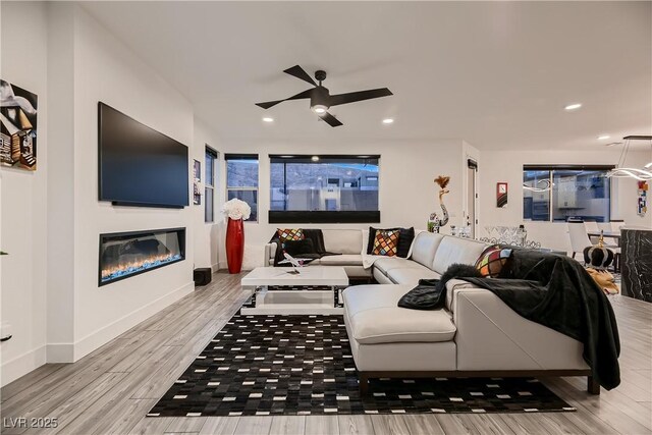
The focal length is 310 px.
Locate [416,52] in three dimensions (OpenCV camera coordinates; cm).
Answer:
(85, -156, 297)

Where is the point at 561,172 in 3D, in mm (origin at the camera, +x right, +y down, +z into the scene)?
(5800, -1102, 7711)

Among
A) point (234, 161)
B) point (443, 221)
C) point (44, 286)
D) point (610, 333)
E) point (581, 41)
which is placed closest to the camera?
point (610, 333)

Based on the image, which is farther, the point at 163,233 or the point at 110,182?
the point at 163,233

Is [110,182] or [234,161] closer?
[110,182]

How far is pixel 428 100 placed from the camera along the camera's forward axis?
4.22 metres

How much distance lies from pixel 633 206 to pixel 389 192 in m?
6.25

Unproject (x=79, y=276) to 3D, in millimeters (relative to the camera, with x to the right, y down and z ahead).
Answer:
(-1847, 444, 2354)

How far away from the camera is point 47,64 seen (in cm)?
228

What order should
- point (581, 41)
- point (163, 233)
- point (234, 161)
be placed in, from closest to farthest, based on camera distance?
point (581, 41) < point (163, 233) < point (234, 161)

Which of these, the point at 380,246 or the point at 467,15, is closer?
the point at 467,15

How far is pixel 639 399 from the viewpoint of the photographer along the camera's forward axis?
188 centimetres

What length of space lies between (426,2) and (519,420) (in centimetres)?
273

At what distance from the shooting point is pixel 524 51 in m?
2.94

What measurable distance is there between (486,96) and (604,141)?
14.2ft

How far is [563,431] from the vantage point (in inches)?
62.8

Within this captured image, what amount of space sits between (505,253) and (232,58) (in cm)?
300

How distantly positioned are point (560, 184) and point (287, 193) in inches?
264

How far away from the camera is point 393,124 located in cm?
534

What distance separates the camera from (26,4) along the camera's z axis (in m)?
2.14

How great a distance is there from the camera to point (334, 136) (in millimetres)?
6113

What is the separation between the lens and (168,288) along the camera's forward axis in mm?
3719

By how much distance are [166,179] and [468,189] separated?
611 cm
